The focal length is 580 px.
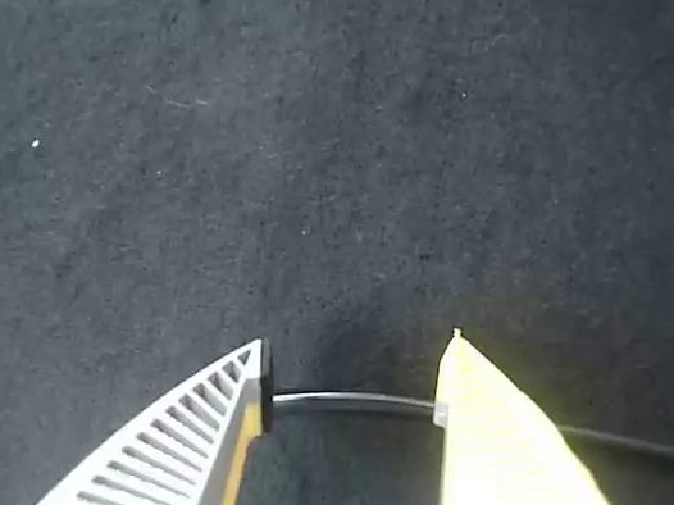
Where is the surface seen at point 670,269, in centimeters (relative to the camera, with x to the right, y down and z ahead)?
(7.1, 0.4, 13.0)

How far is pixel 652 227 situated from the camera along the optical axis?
13.1 cm

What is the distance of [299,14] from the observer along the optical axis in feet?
0.48

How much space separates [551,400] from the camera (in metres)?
0.13

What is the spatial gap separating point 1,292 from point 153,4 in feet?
0.29

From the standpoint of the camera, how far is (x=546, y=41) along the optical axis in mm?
138

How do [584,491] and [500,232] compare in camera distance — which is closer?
[584,491]

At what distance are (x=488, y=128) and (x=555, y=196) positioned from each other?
2.1 cm

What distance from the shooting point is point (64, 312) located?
15.3 cm

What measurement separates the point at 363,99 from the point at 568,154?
4.8 centimetres

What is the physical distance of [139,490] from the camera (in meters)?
0.08

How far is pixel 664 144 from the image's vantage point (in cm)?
13.2

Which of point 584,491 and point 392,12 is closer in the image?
point 584,491

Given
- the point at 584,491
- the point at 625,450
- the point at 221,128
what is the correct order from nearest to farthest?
the point at 584,491 < the point at 625,450 < the point at 221,128

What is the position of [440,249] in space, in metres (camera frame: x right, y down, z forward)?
(0.024, -0.001, 0.138)

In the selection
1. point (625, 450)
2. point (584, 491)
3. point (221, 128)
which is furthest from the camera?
point (221, 128)

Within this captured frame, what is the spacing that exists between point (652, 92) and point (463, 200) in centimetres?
4.6

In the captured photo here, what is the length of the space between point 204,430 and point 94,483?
19 millimetres

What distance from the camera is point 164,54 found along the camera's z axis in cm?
15.3

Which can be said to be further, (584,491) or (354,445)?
(354,445)

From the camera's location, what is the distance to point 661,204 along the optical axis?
0.430ft

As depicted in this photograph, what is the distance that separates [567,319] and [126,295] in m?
0.11

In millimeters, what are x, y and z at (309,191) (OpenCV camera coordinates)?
(-7, -15, 143)
